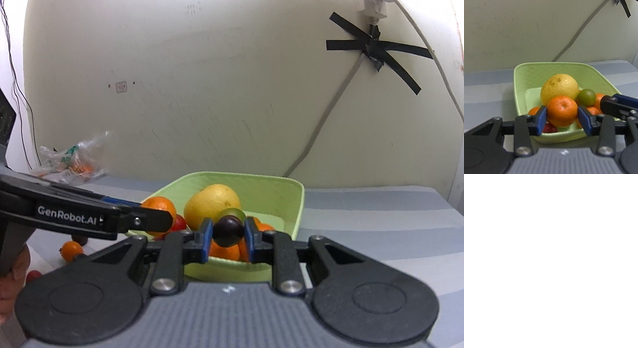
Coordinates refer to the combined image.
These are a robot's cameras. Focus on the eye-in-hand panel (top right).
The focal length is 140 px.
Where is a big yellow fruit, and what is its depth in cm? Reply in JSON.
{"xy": [559, 89], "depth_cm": 20.7}
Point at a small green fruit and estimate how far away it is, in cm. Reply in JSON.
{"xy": [586, 97], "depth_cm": 21.2}
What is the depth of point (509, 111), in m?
0.223
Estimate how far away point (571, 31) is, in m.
0.378
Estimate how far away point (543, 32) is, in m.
0.343
